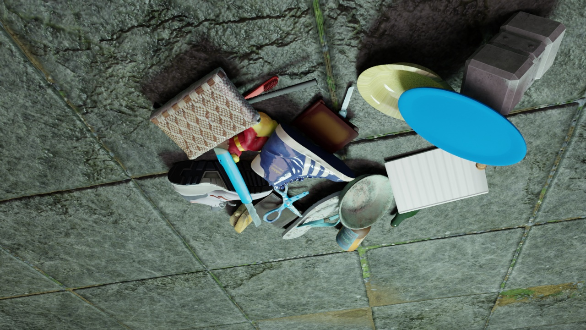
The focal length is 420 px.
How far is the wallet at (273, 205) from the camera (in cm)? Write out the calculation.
Edges: (263, 198), (285, 225)
True size across the view ≈ 9.0 cm
Size in the image = √((285 - 263)² + (225 - 198)²) = 35 px
Distance from the camera = focal length × true size / size in the image = 420 × 9.0 / 35 = 108.0 cm
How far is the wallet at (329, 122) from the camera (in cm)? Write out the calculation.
Edges: (305, 109), (348, 143)
True size across the view ≈ 11.3 cm
Size in the image = √((348 - 305)² + (143 - 109)²) = 55 px
Distance from the camera = focal length × true size / size in the image = 420 × 11.3 / 55 = 86.3 cm
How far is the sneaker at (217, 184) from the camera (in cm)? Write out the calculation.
Edges: (172, 185), (270, 185)
True size across the view ≈ 23.0 cm
Size in the image = 270 - 172 = 98 px
Distance from the camera = focal length × true size / size in the image = 420 × 23.0 / 98 = 98.6 cm
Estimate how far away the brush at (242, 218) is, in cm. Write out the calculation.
Edges: (230, 223), (246, 208)
True size across the view ≈ 5.6 cm
Size in the image = √((246 - 230)² + (223 - 208)²) = 22 px
Distance from the camera = focal length × true size / size in the image = 420 × 5.6 / 22 = 106.9 cm
